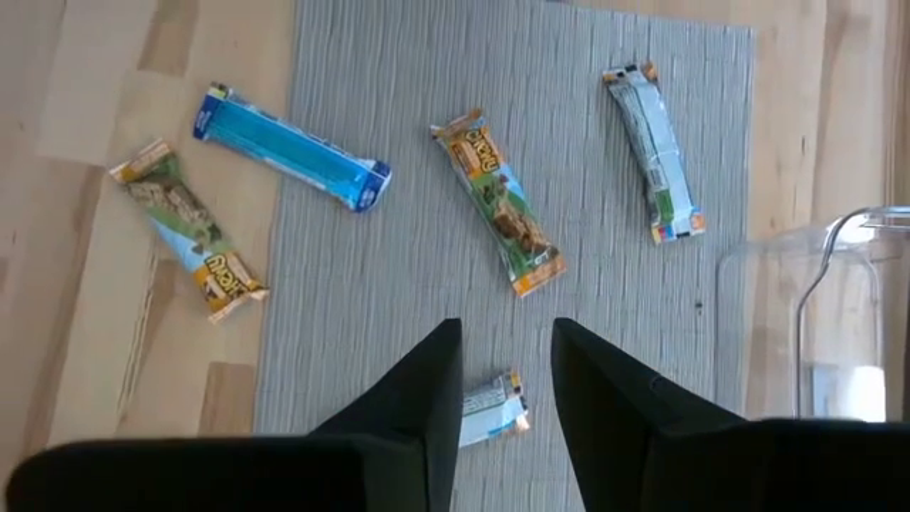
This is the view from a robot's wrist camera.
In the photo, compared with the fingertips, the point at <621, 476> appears lower.
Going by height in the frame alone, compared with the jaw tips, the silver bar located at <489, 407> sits lower.
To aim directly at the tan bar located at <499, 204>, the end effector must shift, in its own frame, down.
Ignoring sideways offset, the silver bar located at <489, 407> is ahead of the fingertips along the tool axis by 16.9 cm.
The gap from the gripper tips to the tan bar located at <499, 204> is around 22.5 cm.
